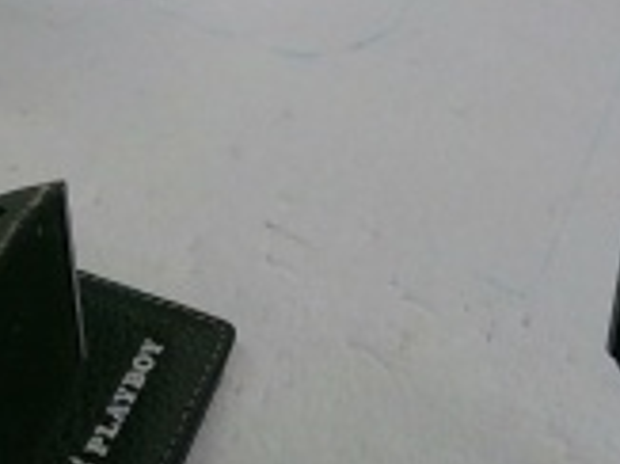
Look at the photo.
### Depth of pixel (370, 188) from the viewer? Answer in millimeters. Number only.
217

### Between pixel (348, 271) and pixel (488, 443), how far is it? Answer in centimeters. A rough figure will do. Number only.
5

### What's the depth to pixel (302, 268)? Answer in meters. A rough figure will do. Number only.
0.20

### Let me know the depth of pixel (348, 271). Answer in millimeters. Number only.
197

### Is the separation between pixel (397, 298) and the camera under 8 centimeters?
no

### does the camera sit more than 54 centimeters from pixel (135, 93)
no

